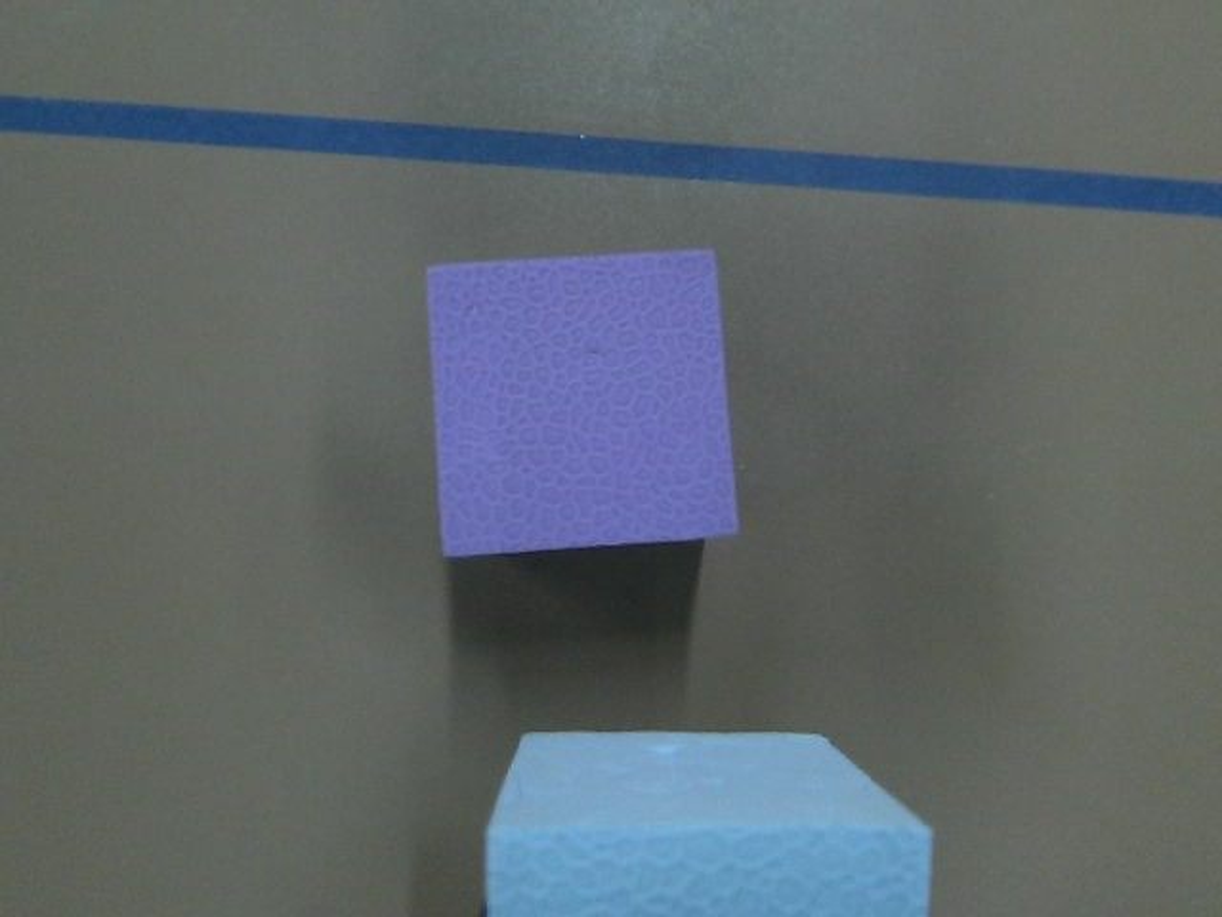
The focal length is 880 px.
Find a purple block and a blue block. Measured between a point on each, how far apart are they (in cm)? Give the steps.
Purple block: pixel (581, 404), depth ≈ 18.0 cm
Blue block: pixel (707, 831), depth ≈ 12.1 cm
Gap across the image ≈ 6.5 cm
Depth gap = 18.0 − 12.1 = 5.9 cm
Total distance = √(gap across the image² + depth gap²) = √(6.5² + 5.9²) = 8.8 cm
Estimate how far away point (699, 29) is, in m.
0.24
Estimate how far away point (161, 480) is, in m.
0.24
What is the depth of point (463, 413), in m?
0.18
